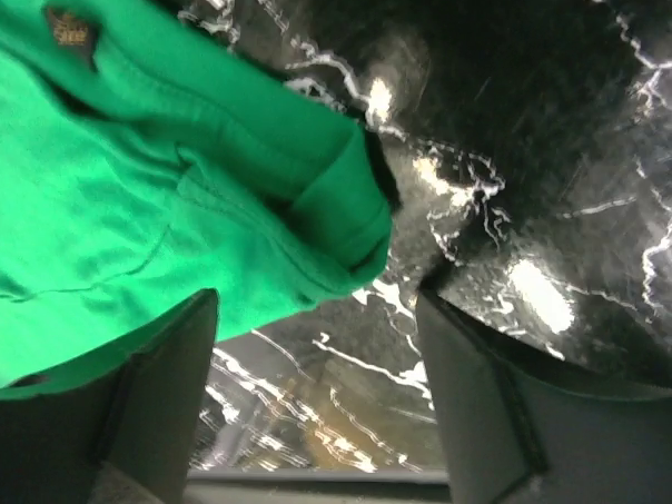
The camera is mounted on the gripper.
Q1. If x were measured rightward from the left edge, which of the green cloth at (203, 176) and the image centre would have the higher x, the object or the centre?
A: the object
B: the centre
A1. B

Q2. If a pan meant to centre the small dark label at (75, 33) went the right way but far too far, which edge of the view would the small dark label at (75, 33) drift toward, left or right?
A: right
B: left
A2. A

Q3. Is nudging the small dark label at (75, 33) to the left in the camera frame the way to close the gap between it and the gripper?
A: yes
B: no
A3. B

